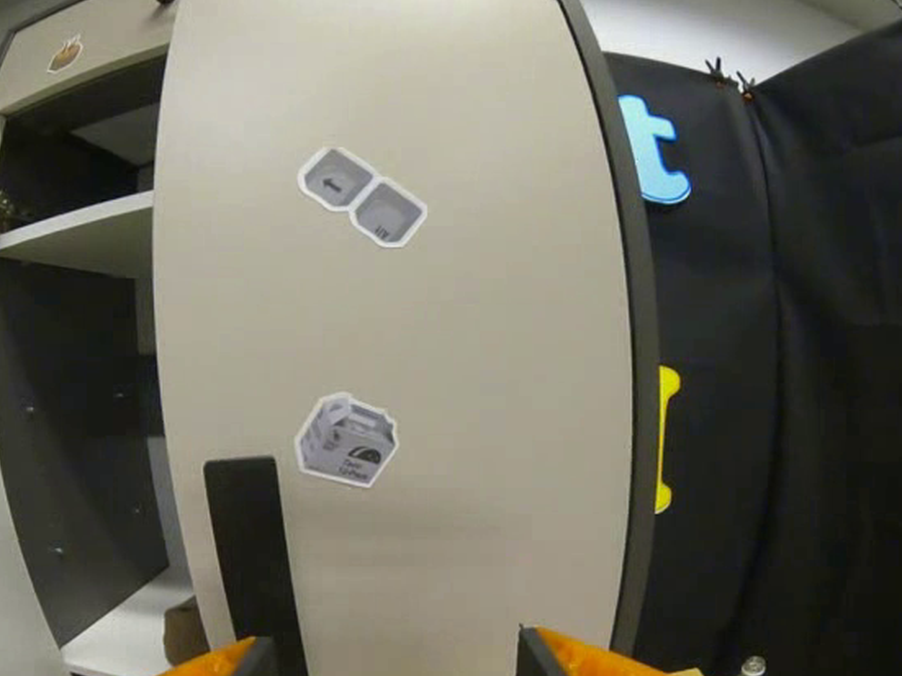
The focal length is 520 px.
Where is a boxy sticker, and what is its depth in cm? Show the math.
Pixel: (349, 431)
Edge pixels: (307, 423), (388, 462)
Apparent span = √((388 − 307)² + (462 − 423)²) = 90 px
True span ≈ 5.1 cm
Distance from the camera = focal length × true span / apparent span = 520 × 5.1 / 90 = 29.5 cm
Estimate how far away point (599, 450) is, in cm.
28.5
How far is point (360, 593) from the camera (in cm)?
30.0
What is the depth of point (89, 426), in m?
0.525
